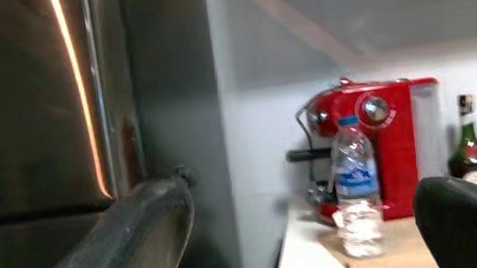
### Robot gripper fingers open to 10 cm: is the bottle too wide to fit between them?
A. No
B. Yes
A. No

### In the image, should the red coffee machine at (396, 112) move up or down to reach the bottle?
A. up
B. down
B. down

